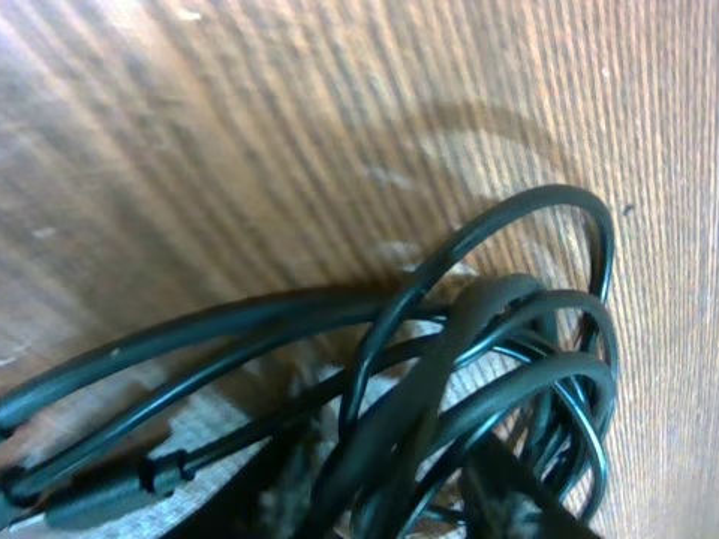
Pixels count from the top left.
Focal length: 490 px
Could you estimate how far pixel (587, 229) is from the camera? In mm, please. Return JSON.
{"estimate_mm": 105}

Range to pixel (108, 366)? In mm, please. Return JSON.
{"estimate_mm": 73}

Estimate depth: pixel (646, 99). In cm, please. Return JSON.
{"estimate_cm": 9.3}

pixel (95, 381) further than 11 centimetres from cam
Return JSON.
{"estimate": false}

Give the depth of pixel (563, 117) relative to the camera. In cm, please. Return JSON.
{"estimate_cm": 8.8}

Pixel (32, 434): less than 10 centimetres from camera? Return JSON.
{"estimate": true}

